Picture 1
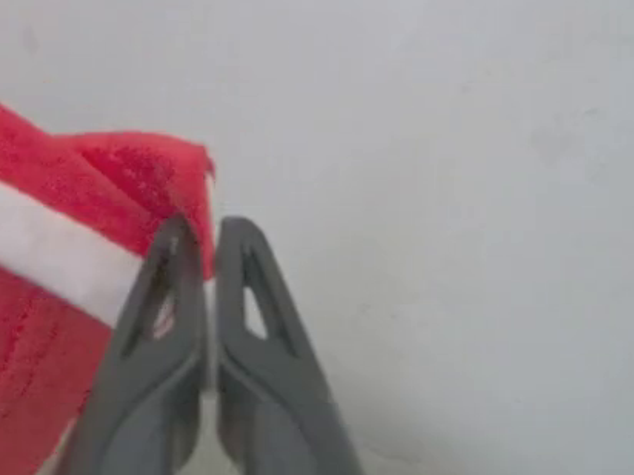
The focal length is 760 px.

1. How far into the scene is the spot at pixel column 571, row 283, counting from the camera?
536 mm.
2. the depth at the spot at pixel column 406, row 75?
420 mm.
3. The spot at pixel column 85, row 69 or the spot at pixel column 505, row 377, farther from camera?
The spot at pixel column 505, row 377.
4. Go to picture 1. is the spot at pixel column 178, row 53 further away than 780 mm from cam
No.
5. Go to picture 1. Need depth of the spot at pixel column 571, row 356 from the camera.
590 mm.
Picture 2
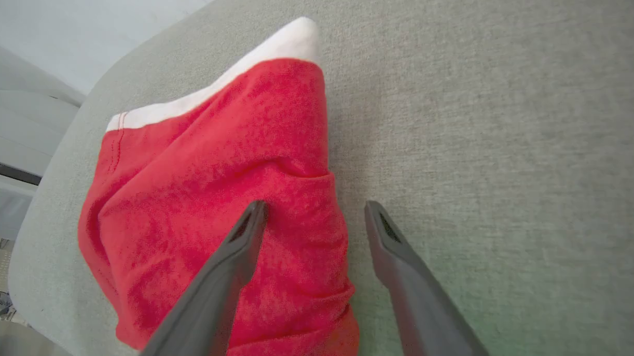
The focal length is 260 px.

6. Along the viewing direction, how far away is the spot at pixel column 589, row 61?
99 mm.
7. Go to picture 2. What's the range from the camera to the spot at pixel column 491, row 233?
97 mm.
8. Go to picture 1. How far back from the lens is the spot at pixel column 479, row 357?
599 mm.
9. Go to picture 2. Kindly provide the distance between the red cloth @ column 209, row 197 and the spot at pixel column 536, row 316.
137 mm.
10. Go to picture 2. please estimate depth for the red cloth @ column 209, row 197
119 mm.
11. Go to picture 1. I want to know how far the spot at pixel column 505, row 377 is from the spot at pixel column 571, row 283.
111 mm.
